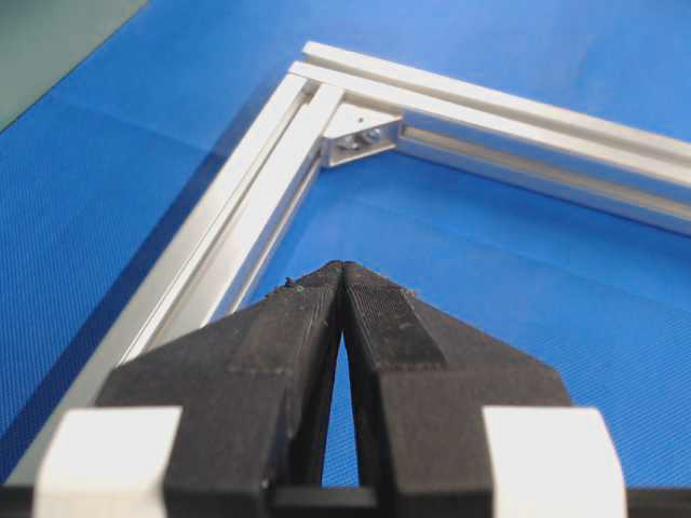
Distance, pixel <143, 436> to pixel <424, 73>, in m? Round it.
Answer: Approx. 0.29 m
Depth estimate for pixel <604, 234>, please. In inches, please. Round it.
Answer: Approx. 12 in
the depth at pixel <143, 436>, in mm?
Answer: Approx. 66 mm
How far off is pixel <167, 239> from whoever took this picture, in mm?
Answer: Approx. 286 mm
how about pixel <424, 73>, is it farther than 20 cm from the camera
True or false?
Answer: True
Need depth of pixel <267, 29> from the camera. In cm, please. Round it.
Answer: Approx. 39 cm
